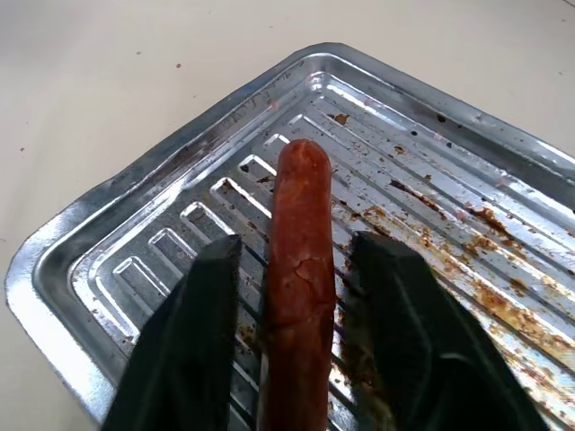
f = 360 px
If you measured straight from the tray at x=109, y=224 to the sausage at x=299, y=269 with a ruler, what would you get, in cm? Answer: 6.4 cm.
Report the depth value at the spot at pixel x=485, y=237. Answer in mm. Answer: 109 mm.
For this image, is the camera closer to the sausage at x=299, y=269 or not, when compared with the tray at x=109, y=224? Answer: Yes.
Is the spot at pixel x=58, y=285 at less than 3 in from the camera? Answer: No.
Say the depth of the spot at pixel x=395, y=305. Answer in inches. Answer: 2.8 in.
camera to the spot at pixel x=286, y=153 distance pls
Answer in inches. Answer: 4.5 in.
